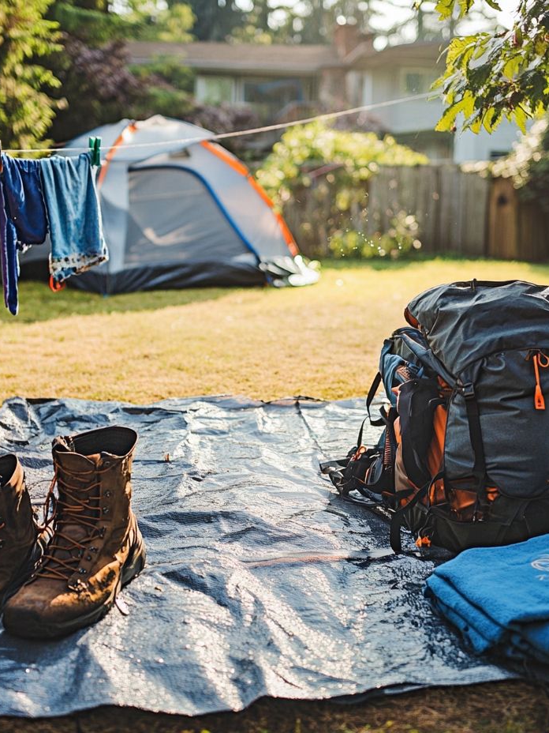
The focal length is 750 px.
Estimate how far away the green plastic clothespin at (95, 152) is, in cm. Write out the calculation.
Endpoints: (94, 136), (94, 167)
Real size ≈ 16.0 cm
Apparent size = 167 - 136 = 31 px
Distance = focal length · real size / apparent size = 750 · 16.0 / 31 = 387.1 cm
